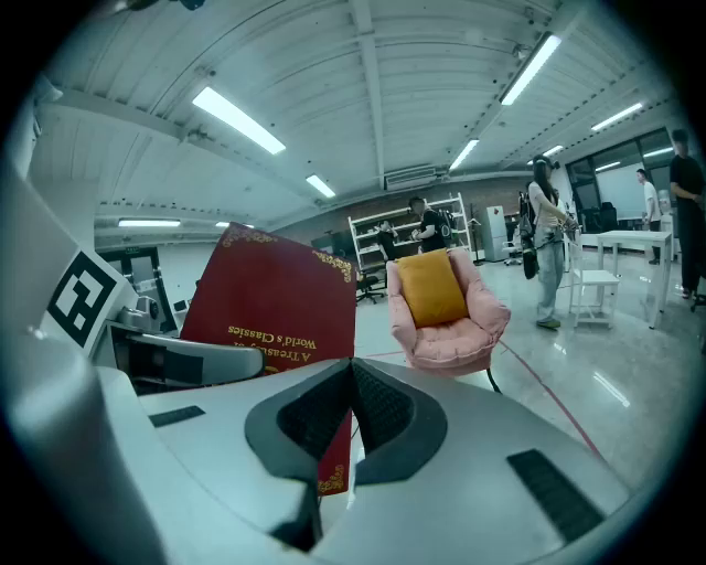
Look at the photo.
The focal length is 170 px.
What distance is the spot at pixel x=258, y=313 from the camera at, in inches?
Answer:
Maybe 5.6 inches.
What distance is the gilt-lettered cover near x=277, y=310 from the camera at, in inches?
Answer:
Maybe 6.0 inches.
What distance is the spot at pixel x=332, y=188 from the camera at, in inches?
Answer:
Maybe 153.0 inches.
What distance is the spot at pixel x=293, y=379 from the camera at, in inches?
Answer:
Maybe 3.0 inches.
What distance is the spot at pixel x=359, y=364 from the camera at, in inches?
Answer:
Maybe 3.8 inches.
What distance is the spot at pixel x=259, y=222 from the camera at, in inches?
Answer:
Maybe 189.5 inches.
